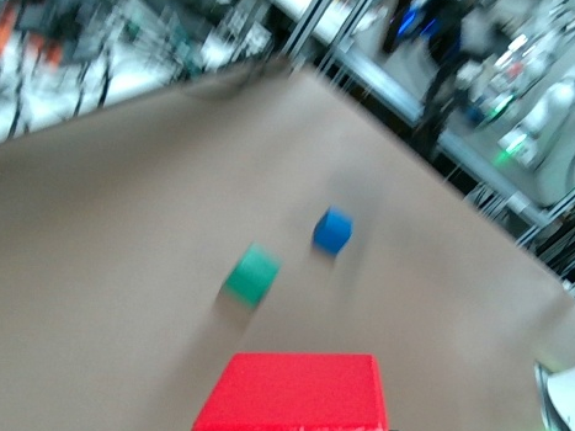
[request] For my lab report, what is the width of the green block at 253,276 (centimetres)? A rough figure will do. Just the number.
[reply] 5
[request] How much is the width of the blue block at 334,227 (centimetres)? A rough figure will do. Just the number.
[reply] 6
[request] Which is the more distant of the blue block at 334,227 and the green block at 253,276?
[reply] blue block
